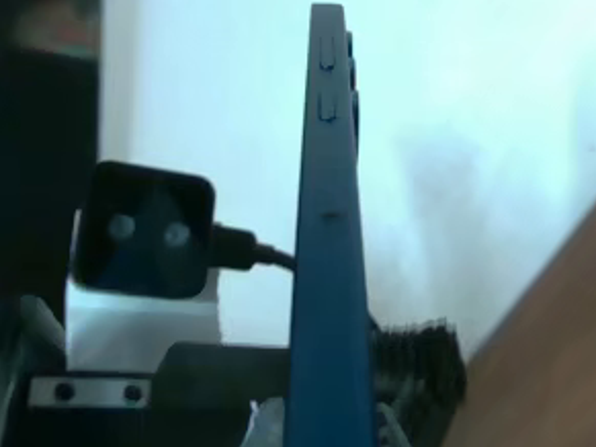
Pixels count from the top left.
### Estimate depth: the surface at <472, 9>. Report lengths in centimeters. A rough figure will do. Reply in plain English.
From where the picture was taken, the surface at <472, 9> is about 40 centimeters away.

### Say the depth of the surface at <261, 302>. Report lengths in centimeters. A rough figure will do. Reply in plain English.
From the lens, the surface at <261, 302> is about 64 centimeters away.

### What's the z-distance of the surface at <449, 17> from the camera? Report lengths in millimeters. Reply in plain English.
The depth of the surface at <449, 17> is 403 millimeters.

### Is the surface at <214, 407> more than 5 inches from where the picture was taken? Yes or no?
yes

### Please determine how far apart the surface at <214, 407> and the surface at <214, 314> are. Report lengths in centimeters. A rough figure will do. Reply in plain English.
Straight-line distance, the surface at <214, 407> to the surface at <214, 314>: 4 centimeters.

